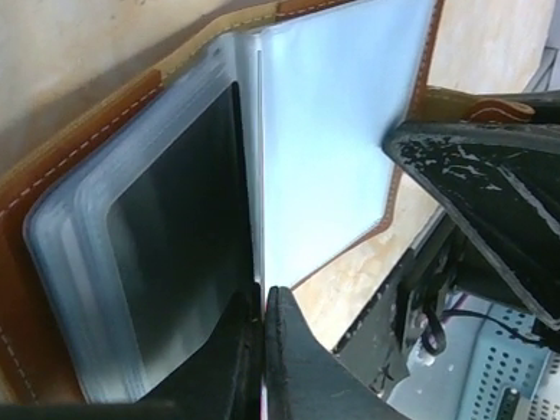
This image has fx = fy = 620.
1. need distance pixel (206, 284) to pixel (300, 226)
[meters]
0.052 m
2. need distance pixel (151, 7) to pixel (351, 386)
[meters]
0.086 m
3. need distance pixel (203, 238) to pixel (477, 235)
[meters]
0.104 m
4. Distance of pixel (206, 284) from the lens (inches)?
5.8 in
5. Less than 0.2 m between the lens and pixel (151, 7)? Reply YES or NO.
YES
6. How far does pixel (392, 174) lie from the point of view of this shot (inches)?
9.0 in
